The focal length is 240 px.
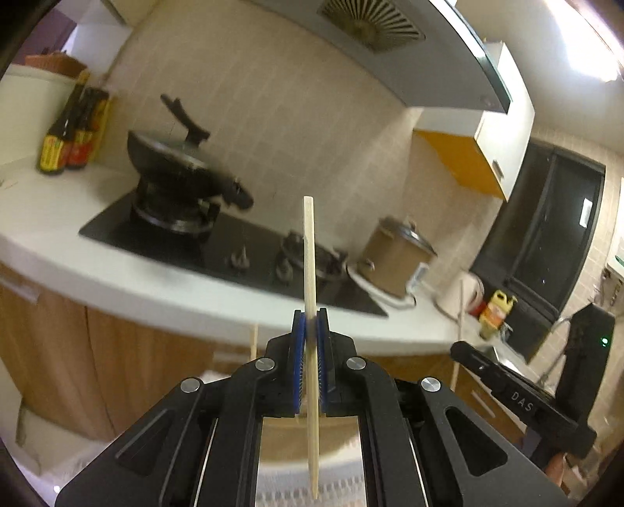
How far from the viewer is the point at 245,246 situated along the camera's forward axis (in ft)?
1.88

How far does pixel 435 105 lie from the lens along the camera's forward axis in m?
0.73

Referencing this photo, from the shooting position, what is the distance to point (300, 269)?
0.62 meters

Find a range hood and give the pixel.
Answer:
(390, 47)

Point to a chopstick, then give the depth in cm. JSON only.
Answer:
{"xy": [310, 273], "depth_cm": 14.0}

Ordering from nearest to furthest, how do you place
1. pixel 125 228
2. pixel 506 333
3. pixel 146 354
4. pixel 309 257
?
pixel 309 257
pixel 146 354
pixel 125 228
pixel 506 333

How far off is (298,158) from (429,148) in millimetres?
705

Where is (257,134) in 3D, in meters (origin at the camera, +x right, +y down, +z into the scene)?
(-0.189, -0.434, 0.745)

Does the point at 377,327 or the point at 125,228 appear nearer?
the point at 125,228

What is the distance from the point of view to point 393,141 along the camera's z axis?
94.0 cm

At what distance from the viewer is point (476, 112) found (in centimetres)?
65.4

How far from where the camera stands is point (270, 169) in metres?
0.82

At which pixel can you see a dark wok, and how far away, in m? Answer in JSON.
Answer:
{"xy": [176, 164], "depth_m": 0.353}

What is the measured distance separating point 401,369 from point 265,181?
806 millimetres

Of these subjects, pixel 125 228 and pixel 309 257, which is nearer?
pixel 309 257

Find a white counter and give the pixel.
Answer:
[59, 218]

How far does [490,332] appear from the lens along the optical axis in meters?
1.02

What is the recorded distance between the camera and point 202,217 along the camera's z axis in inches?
21.29

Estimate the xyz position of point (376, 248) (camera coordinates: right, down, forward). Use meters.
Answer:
(0.238, -0.039, 0.859)

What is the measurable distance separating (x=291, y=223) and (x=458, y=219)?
3.192 feet

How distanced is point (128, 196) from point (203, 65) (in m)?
0.51
